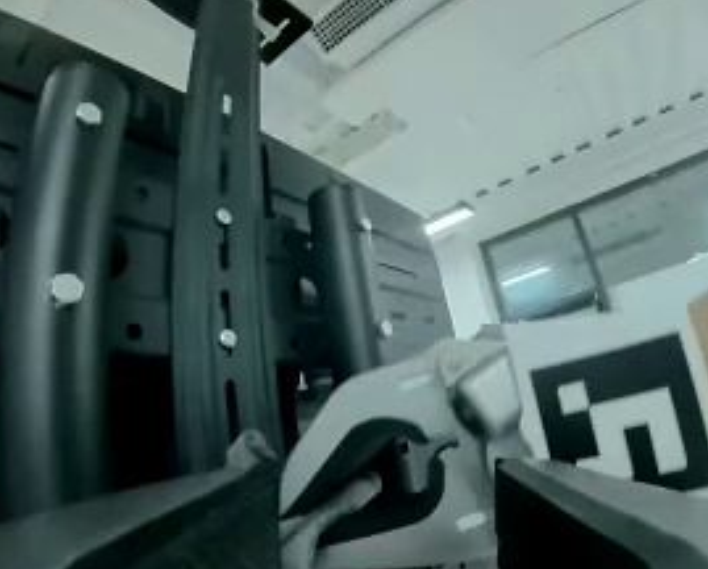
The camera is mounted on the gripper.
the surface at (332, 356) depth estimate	31 cm.
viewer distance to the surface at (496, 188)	356 cm.
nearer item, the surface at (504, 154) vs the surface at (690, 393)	The surface at (690, 393).
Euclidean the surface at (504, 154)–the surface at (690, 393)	331 cm.
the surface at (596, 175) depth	314 cm.
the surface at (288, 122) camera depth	197 cm.
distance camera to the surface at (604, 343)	12 cm.
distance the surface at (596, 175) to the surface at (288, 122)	280 cm.
